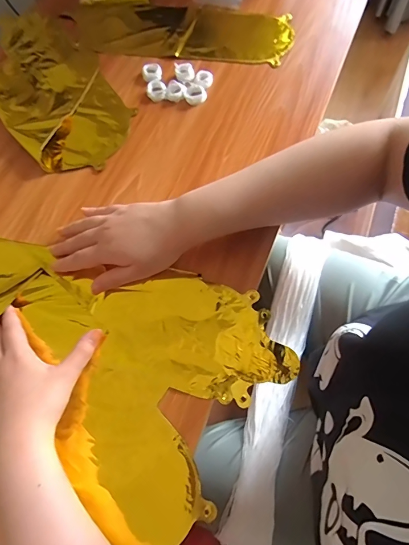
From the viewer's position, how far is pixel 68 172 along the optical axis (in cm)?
47.7

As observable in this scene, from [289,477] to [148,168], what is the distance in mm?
483

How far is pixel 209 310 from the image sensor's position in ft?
1.258

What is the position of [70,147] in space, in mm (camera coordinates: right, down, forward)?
(-189, -178, 495)

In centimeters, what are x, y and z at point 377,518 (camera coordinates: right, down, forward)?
(12.0, 17.1, 24.3)

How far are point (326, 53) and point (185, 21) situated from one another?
24.7 cm

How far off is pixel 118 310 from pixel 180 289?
7.4 centimetres

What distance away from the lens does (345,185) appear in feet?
1.202

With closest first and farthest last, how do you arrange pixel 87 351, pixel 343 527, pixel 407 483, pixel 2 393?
1. pixel 407 483
2. pixel 343 527
3. pixel 2 393
4. pixel 87 351

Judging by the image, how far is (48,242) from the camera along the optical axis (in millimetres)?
435

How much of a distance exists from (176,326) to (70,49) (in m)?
0.505

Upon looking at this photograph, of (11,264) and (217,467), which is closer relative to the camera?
(11,264)

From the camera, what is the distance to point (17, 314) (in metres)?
0.403

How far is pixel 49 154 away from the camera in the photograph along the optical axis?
1.613 ft

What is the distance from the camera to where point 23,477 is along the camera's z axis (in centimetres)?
28.4

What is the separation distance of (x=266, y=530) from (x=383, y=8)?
1.985 metres

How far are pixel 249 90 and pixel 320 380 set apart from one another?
41.6cm

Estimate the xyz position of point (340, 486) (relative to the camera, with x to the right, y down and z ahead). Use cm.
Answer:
(11.1, 17.4, 28.4)

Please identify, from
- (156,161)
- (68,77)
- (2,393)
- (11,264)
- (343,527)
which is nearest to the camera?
(343,527)

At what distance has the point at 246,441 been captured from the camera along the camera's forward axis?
0.522 m

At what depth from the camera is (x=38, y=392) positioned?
0.326 meters

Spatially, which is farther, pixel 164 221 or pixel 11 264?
pixel 11 264
